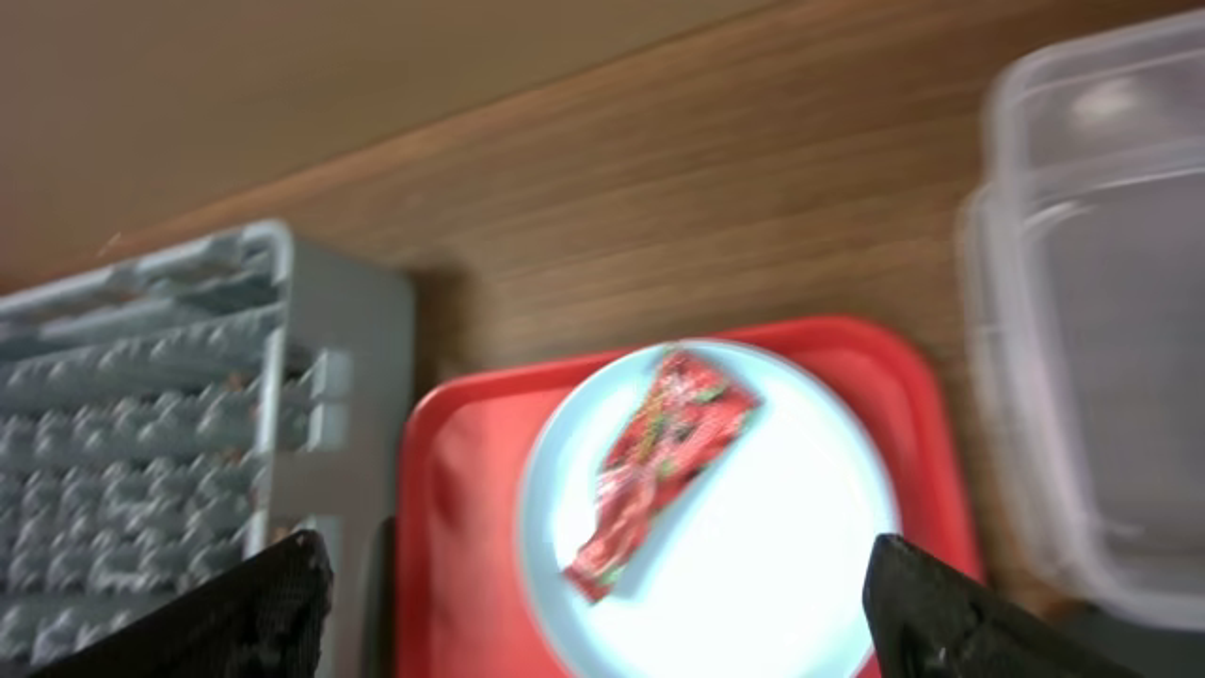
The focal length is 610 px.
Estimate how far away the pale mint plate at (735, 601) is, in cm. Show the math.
Real span ≈ 18.6 cm
Edges: (520, 508), (895, 508)
Span in pixels = 895 − 520 = 375 px
Distance from the camera = focal length × real span / span in pixels = 610 × 18.6 / 375 = 30.3 cm
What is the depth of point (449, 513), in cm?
37.2
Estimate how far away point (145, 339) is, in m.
0.449
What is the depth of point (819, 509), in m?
0.288
